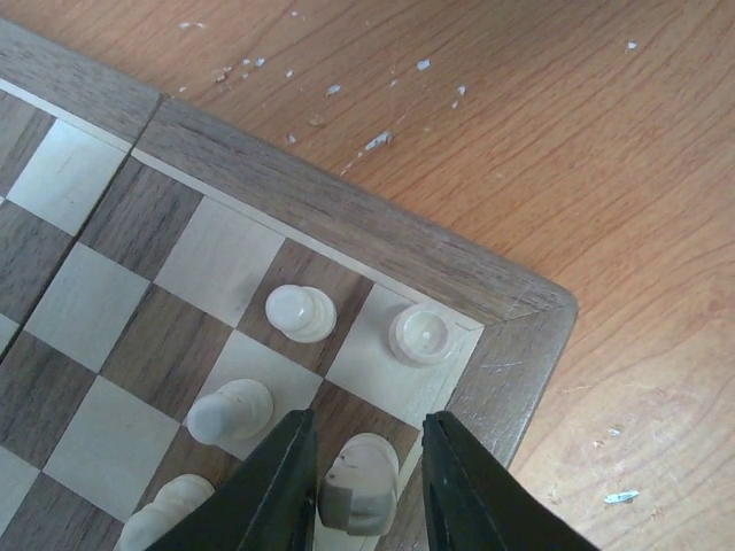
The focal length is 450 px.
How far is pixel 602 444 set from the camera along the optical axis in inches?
5.54

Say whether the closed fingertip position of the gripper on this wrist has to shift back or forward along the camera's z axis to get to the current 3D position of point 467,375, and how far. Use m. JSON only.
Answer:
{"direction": "forward", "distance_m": 0.028}

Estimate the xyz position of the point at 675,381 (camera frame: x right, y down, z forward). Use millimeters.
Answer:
(100, 33, 142)

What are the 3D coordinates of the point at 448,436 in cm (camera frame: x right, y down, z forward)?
(1.5, 2.8, 7.7)

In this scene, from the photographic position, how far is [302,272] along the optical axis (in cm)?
13.1

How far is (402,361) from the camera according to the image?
0.123m

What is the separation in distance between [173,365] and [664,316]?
155mm

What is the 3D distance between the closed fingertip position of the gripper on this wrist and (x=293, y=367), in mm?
39

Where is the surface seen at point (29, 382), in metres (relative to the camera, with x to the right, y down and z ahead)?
(-0.099, 0.031, 0.131)

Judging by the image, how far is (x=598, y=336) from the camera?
146 mm

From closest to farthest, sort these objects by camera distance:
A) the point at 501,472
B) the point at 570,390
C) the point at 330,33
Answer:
the point at 501,472 → the point at 570,390 → the point at 330,33

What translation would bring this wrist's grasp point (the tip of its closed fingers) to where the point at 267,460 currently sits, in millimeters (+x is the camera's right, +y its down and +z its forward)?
(-16, -7, -26)

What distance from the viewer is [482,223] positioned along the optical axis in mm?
155

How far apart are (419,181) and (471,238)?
27mm

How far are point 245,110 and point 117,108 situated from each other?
0.044 metres

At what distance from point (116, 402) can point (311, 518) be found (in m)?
0.072

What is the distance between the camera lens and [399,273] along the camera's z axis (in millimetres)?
129

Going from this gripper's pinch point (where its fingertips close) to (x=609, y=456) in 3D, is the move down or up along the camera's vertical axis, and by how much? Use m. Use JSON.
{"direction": "down", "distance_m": 0.022}

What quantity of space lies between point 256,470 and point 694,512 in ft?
0.467

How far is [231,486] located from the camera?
0.062 metres

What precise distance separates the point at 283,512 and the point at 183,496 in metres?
0.060

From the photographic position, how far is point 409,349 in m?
0.096

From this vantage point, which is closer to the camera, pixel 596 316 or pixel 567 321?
pixel 567 321

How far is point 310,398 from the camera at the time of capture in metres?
0.125

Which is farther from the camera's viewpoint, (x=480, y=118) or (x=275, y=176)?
(x=480, y=118)

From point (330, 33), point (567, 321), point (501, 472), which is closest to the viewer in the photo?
point (501, 472)

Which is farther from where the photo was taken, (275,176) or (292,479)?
(275,176)
